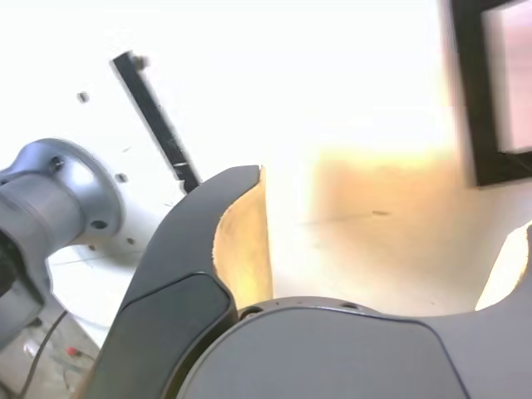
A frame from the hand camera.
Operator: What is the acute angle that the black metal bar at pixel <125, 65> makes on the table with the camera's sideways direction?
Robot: 66°
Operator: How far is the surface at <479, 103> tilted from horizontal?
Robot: 0°
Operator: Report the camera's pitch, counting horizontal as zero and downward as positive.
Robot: 54°
